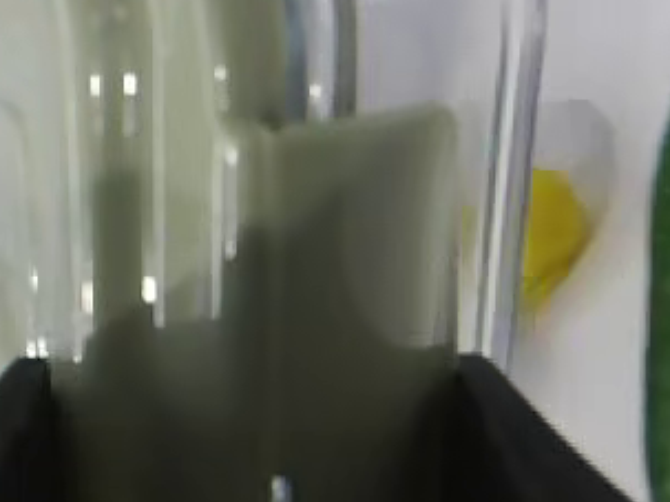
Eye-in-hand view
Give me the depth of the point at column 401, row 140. approx. 8.7 centimeters
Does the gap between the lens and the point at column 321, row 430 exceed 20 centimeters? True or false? false
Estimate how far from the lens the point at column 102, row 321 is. approx. 9.2 centimeters
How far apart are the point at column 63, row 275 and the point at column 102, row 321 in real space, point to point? approx. 0.8 centimeters
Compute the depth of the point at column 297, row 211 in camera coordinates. approx. 8.2 centimeters
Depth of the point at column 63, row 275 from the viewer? approx. 9.7 centimeters
